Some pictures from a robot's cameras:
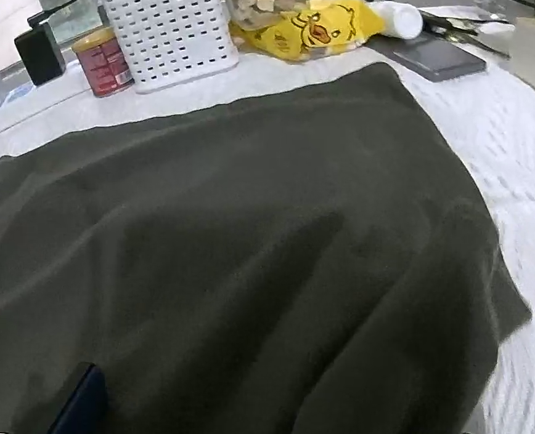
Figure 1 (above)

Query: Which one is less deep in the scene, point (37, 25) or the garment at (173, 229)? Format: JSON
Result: {"value": "garment at (173, 229)"}
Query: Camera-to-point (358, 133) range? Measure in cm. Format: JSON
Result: {"value_cm": 19.7}
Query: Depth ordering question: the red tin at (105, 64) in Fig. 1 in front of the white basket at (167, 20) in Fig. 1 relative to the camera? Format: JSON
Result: {"value": false}
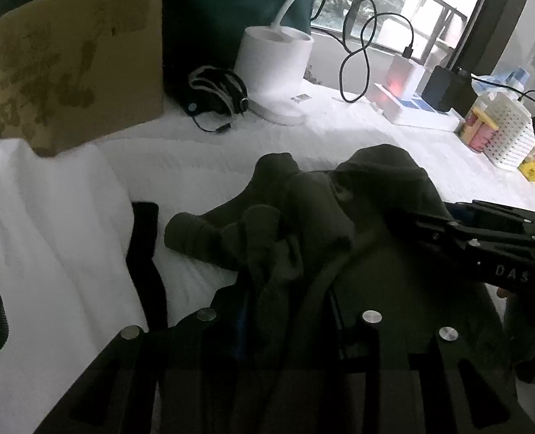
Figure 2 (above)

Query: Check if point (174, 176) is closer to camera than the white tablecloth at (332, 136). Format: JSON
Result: {"value": true}
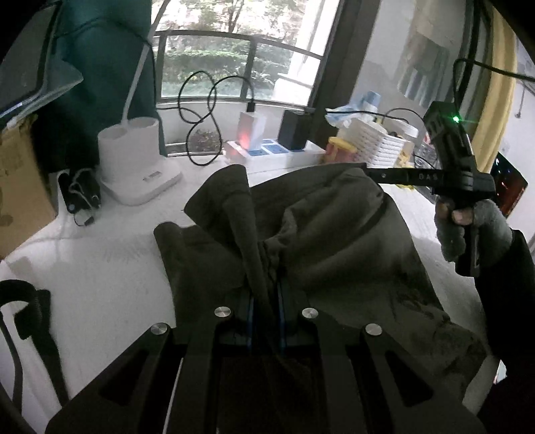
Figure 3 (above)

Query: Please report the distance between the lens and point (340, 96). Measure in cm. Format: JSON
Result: {"value_cm": 37.2}
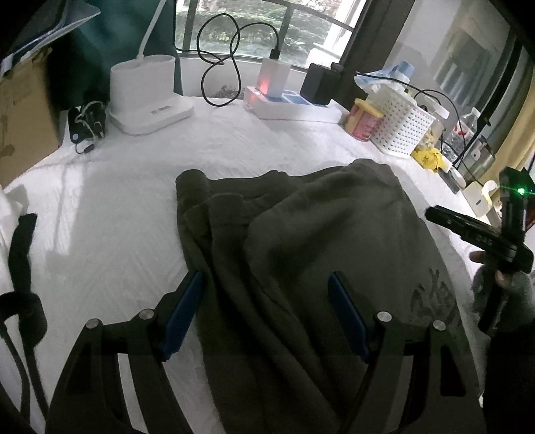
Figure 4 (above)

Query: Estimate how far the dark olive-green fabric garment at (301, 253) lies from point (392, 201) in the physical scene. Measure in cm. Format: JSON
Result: {"value_cm": 13.7}
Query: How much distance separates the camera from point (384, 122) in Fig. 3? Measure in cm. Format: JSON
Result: {"value_cm": 34.1}
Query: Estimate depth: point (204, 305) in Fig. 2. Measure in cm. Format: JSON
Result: {"value_cm": 12.3}
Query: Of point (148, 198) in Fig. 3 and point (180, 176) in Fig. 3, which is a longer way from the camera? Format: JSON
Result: {"value": "point (180, 176) in Fig. 3"}
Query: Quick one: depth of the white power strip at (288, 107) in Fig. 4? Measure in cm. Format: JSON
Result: {"value_cm": 25.8}
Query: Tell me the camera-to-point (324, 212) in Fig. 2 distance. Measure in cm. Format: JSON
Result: {"value_cm": 10.2}
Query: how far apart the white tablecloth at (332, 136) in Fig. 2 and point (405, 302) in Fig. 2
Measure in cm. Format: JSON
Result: {"value_cm": 16.9}
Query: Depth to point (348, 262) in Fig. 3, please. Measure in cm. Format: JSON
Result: {"value_cm": 15.3}
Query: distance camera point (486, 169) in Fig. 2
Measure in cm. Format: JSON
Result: {"value_cm": 27.7}
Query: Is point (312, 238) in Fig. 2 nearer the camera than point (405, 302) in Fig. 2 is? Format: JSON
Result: {"value": true}
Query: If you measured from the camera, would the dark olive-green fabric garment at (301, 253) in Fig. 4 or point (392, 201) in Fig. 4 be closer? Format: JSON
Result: {"value": "dark olive-green fabric garment at (301, 253) in Fig. 4"}
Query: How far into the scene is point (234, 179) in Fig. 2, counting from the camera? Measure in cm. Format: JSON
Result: {"value_cm": 17.6}
